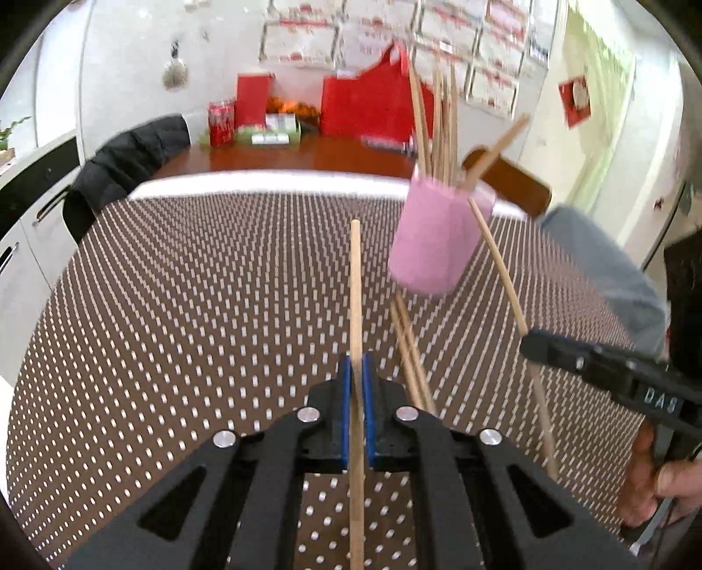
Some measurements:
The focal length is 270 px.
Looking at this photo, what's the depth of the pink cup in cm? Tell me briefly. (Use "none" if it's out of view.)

Somewhere near 22.4 centimeters.

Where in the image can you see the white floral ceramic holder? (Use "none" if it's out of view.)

none

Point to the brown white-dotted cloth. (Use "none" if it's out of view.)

(198, 307)

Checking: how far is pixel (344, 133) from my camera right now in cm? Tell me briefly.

I'd say 74.3 centimeters.

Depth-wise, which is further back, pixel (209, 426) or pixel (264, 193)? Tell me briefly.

Pixel (264, 193), it's more distant.

